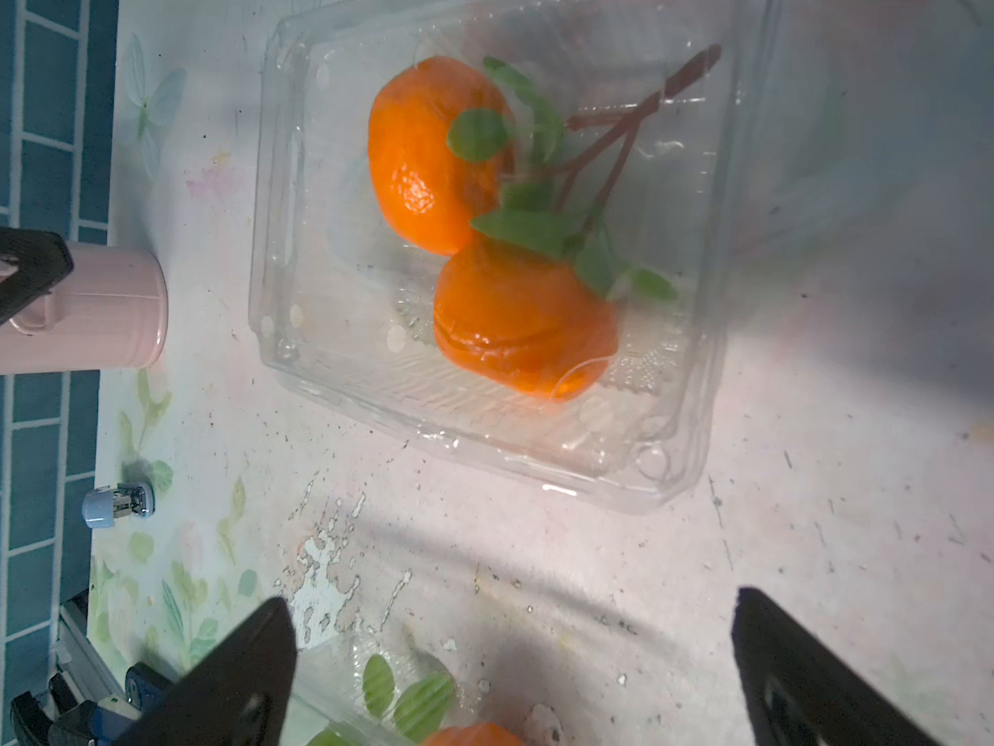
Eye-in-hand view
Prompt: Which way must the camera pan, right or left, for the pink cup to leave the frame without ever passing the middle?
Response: right

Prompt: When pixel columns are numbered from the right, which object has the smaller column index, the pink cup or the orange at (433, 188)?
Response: the orange

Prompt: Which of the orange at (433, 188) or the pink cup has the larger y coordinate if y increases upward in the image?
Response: the orange

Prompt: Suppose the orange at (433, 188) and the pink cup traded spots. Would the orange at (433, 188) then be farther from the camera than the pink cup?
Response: yes

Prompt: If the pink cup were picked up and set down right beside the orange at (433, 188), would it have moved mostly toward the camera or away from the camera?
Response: toward the camera

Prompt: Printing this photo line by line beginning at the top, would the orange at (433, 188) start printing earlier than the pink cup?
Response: yes

